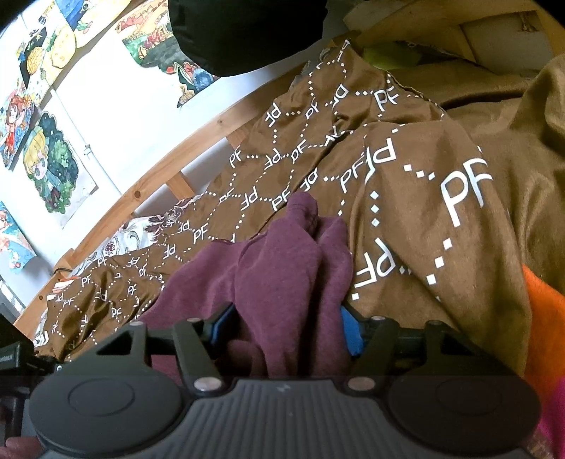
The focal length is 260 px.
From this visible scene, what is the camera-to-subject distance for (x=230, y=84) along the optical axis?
53.4 centimetres

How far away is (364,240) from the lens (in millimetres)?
172

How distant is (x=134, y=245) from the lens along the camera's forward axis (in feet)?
1.853

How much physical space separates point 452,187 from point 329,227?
8.8 cm

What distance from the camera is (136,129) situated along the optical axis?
1.837 ft

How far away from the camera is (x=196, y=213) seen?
43.1cm

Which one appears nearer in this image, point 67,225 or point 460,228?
point 460,228

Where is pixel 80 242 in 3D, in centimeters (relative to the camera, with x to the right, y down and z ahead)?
(-63.6, -1.0, 62.6)

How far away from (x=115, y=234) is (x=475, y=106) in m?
0.759

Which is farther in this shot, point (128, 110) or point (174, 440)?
point (128, 110)

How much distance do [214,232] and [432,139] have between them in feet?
1.045

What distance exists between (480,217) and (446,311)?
4.4cm

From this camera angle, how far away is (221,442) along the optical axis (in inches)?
1.50

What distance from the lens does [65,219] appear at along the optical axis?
2.106 feet

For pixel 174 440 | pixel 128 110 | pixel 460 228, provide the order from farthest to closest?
pixel 128 110 → pixel 460 228 → pixel 174 440

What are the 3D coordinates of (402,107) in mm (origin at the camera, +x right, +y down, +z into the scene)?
(112, -134, 209)

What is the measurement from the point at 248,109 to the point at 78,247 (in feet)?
2.143

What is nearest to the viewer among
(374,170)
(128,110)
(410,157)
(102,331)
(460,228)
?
(460,228)

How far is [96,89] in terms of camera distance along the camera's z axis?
0.481 m

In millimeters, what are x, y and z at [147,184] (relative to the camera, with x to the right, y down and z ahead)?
(-343, -151, 570)

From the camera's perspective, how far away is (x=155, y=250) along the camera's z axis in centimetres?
45.6

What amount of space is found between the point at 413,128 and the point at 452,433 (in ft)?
0.511

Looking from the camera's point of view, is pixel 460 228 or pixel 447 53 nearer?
pixel 460 228
